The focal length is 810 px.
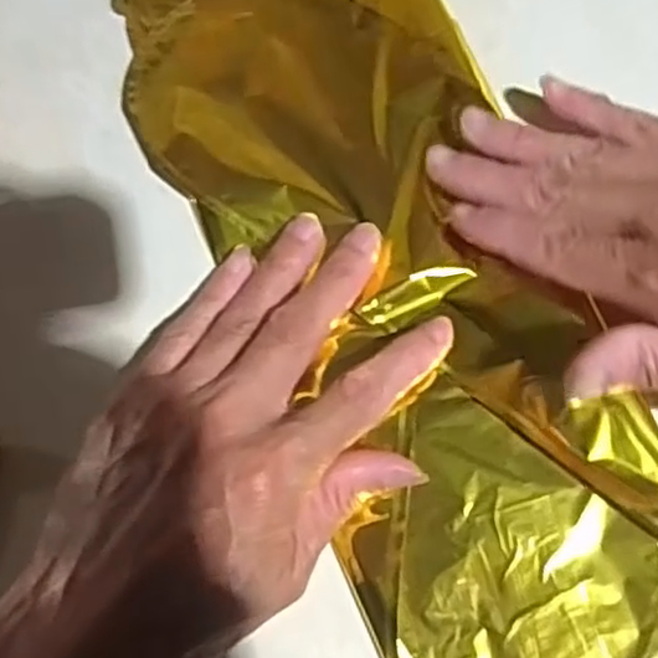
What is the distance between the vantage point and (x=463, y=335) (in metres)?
0.31

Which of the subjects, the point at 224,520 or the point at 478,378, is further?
the point at 478,378

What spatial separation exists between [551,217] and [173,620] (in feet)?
0.61

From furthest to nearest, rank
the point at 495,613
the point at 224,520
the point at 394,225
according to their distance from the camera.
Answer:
the point at 394,225, the point at 495,613, the point at 224,520

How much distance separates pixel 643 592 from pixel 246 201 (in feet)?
0.69

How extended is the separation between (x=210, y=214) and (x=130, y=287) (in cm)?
4.4

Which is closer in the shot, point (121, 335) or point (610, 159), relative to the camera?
point (610, 159)

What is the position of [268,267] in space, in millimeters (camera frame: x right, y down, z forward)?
(-23, -24, 313)

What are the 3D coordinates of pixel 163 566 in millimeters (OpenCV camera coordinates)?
(-52, 75, 260)

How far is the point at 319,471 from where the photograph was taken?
10.96 inches

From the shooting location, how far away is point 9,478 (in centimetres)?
31.6

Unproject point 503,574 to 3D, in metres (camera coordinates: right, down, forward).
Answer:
(0.063, 0.089, 0.291)

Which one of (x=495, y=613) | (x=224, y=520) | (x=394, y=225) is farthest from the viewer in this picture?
(x=394, y=225)

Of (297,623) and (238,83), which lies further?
(238,83)

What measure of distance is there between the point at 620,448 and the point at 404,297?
9.9cm

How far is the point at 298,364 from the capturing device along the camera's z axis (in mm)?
289

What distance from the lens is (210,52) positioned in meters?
0.34

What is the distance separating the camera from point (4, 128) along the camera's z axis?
1.150ft

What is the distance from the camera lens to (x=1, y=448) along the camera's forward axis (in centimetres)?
31.7

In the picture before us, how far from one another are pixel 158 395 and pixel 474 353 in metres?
0.12

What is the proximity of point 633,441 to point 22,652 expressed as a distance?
21.7 cm

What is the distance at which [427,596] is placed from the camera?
292 millimetres

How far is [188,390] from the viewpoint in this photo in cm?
28.6
